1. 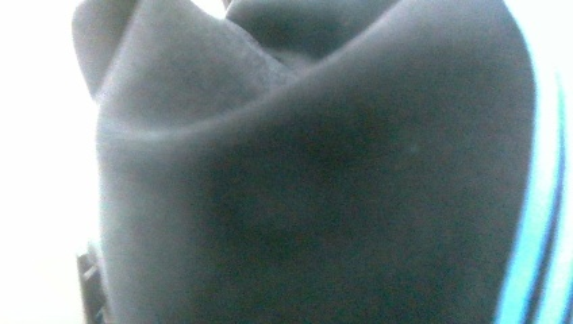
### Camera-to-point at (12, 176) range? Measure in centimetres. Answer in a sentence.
The estimated depth of the point at (12, 176) from the camera is 13.0 cm.

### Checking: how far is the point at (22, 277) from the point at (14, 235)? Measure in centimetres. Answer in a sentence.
Taking depth into account, the point at (22, 277) and the point at (14, 235) are 1.9 cm apart.

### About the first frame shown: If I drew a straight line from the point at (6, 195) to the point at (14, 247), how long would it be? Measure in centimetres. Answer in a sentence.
The distance of the point at (6, 195) from the point at (14, 247) is about 2.6 cm.

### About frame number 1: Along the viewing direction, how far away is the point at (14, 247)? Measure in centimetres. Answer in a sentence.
The camera depth at the point at (14, 247) is 11.5 cm.

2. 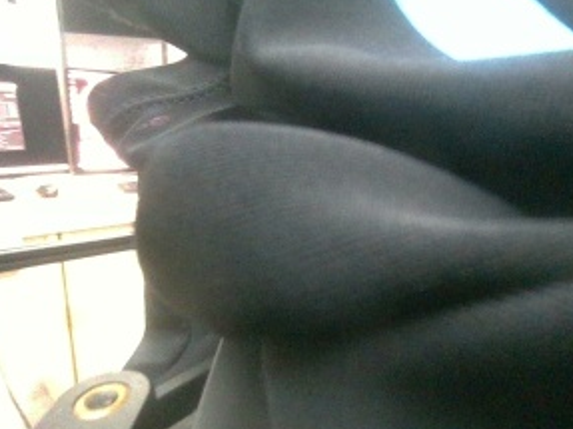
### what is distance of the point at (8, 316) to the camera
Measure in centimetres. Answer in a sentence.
Relative to the camera, the point at (8, 316) sits at a depth of 125.9 cm.

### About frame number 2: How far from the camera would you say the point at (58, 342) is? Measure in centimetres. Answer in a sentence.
The picture puts the point at (58, 342) at a depth of 136.4 cm.

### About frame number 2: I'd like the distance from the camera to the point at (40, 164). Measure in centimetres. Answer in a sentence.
The range from the camera to the point at (40, 164) is 149.1 cm.

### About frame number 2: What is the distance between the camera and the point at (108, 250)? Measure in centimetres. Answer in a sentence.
The point at (108, 250) lies at roughly 100.4 cm from the camera.

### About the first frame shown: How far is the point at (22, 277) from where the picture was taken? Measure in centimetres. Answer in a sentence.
The camera is separated from the point at (22, 277) by 11.0 cm.

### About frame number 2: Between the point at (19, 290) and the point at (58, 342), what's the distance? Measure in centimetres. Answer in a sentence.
The actual distance between the point at (19, 290) and the point at (58, 342) is close to 20.7 cm.

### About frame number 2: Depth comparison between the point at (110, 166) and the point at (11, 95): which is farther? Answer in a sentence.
Between the point at (110, 166) and the point at (11, 95), the more distant from the lens is the point at (110, 166).

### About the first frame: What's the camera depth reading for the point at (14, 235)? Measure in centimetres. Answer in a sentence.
The picture puts the point at (14, 235) at a depth of 11.7 cm.

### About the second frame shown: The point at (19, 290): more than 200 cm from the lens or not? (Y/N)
N.

